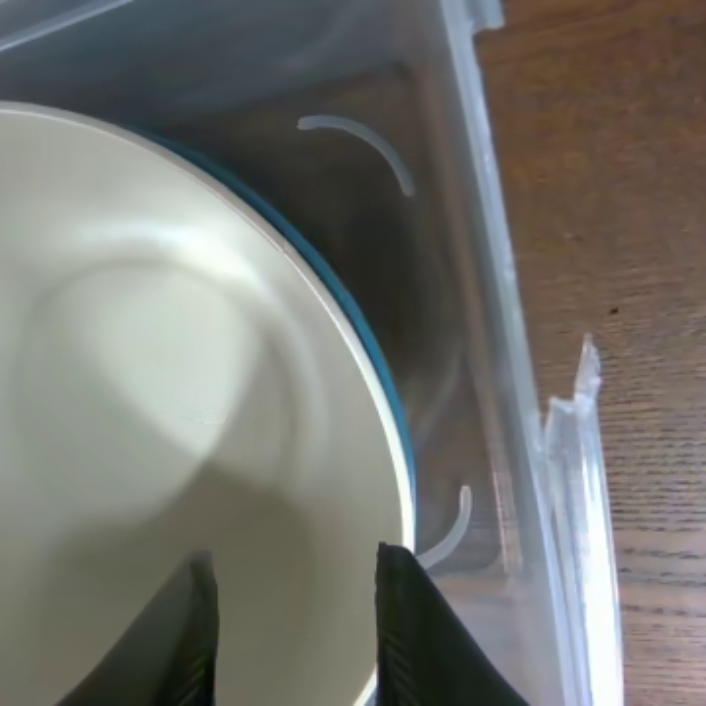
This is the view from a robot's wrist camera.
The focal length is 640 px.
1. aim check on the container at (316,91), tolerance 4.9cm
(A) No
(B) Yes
A
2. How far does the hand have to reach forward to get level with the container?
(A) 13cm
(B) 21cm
A
